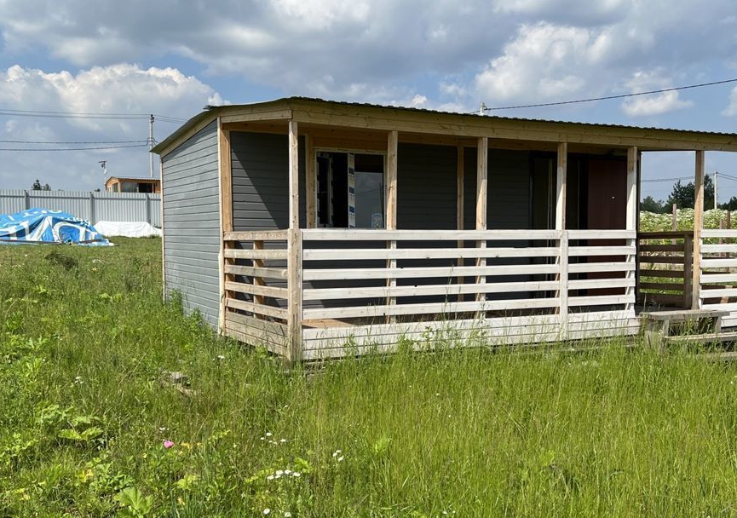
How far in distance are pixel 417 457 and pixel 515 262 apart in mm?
7554

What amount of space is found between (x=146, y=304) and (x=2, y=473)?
20.8 feet

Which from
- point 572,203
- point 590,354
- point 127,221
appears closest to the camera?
point 590,354

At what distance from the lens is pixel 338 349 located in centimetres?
708

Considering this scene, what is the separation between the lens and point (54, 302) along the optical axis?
1058 centimetres

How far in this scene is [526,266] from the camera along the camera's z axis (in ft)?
26.2

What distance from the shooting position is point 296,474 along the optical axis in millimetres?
4116

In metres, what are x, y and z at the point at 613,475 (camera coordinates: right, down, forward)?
(1.53, 1.35, 3.98)

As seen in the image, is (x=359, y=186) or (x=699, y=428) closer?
(x=699, y=428)

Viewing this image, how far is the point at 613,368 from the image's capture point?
21.3 feet

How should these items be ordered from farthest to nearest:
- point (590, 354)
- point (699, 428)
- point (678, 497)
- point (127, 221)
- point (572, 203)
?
point (127, 221) > point (572, 203) > point (590, 354) > point (699, 428) > point (678, 497)

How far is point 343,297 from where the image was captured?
6974 mm

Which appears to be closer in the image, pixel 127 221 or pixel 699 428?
pixel 699 428

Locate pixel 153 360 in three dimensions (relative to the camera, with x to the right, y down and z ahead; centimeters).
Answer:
(-225, 107, 712)

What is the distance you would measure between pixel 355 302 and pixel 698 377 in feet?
16.8

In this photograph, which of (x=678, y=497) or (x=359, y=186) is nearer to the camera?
(x=678, y=497)

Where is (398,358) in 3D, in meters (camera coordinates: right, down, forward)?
(0.30, 0.97, 6.42)

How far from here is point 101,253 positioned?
21149 mm

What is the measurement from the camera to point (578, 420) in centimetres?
511

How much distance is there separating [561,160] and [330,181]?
3.40 meters

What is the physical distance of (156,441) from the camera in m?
5.04

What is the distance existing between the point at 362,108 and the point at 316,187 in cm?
225

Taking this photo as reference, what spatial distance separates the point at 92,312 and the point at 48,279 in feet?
11.7
